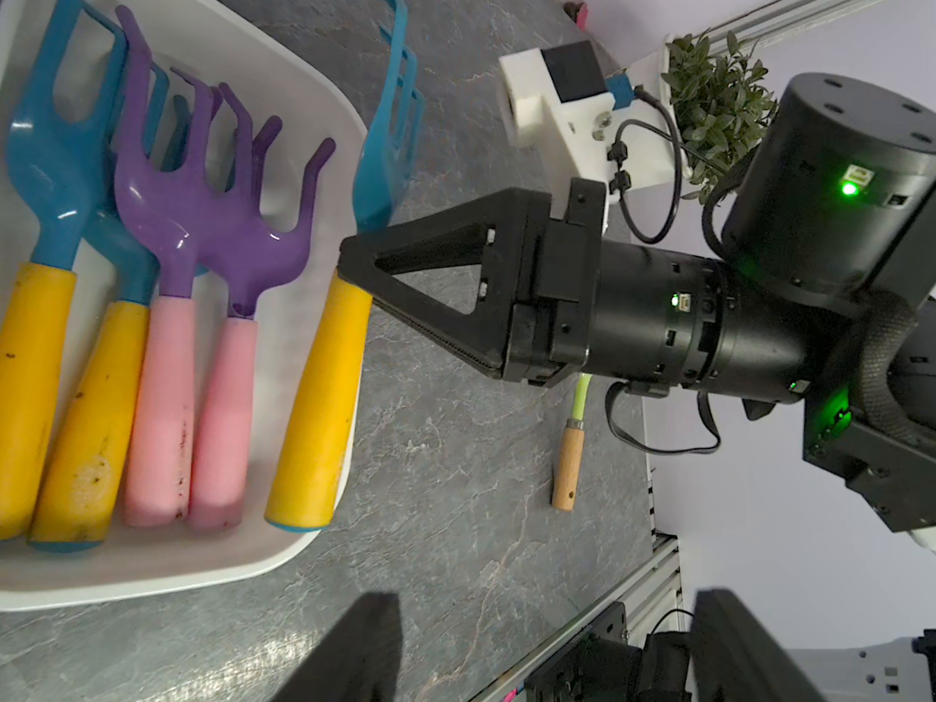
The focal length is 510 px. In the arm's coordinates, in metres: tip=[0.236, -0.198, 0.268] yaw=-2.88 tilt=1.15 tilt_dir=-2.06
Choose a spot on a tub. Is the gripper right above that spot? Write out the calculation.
Tub: pixel (81, 588)
Where the gripper would land: (98, 538)
Error right in the image ≈ -0.013 m
Error up in the image ≈ -0.012 m
Image right, in the arm's axes = (cos(yaw), sin(yaw)) = (cos(-2.88), sin(-2.88)) = (-0.966, -0.259)
Image up, in the arm's axes = (-sin(yaw), cos(yaw)) = (0.259, -0.966)
Move = error right × image right + error up × image up = -0.013 × (-0.966, -0.259) + (-0.012) × (0.259, -0.966) = (0.009, 0.015) m
New position = tip + move = (0.236, -0.198) + (0.009, 0.015) = (0.245, -0.183) m
Distance to move = √(0.009² + 0.015²) = 0.017 m
Lined up (within 0.02 m)? 0.017 < 0.02, so yes
